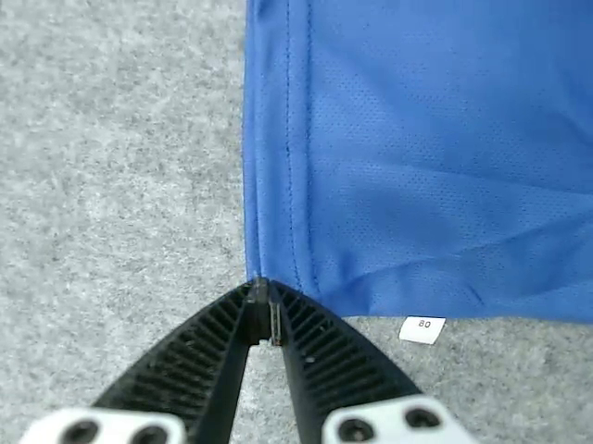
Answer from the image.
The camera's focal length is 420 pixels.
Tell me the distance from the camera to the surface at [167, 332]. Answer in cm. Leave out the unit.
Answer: 17.3
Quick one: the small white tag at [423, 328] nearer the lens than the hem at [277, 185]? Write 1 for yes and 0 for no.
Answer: 0
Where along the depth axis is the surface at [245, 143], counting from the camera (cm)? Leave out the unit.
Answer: 14.5
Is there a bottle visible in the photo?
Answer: No, there is no bottle visible in the photo.
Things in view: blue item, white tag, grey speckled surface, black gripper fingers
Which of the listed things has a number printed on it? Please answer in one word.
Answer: Tag
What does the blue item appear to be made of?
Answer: Fabric with a mesh-like texture
